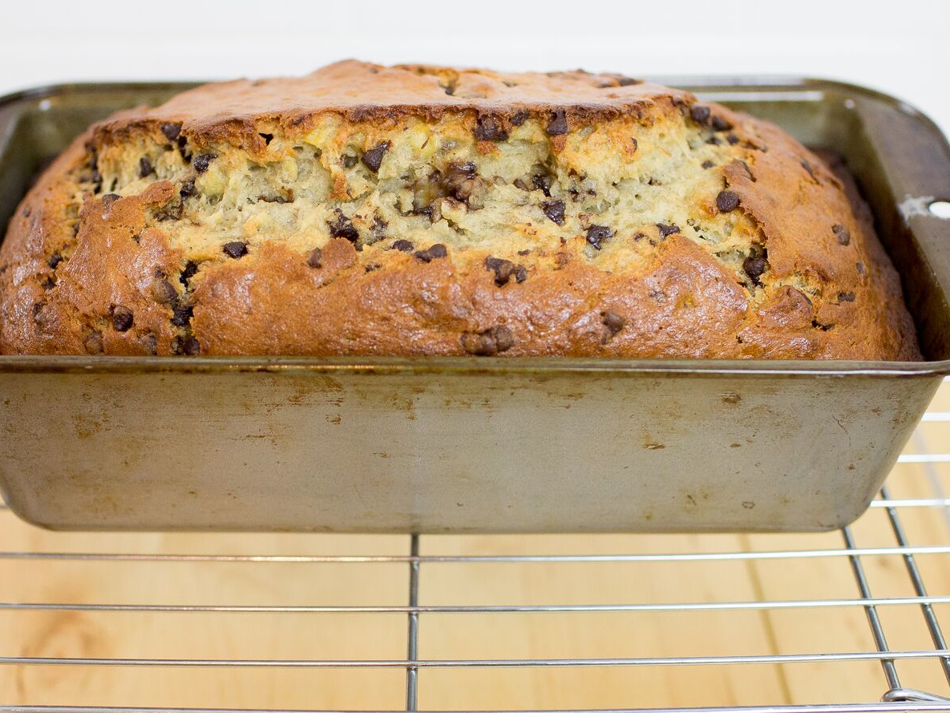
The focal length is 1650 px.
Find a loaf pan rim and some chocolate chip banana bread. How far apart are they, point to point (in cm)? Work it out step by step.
Loaf pan rim: pixel (437, 362), depth: about 35.6 cm
Chocolate chip banana bread: pixel (445, 225), depth: about 39.9 cm
Difference across the image: about 3.5 cm
Depth difference = 39.9 - 35.6 = 4.3 cm
Straight-line distance = sqrt(difference across the image^2 + depth difference^2) = sqrt(3.5^2 + 4.3^2) = 5.5 cm
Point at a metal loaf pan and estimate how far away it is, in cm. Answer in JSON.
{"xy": [437, 407], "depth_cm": 36.9}
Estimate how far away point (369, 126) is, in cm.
40.3
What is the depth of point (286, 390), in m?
0.366
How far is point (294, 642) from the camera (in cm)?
47.4
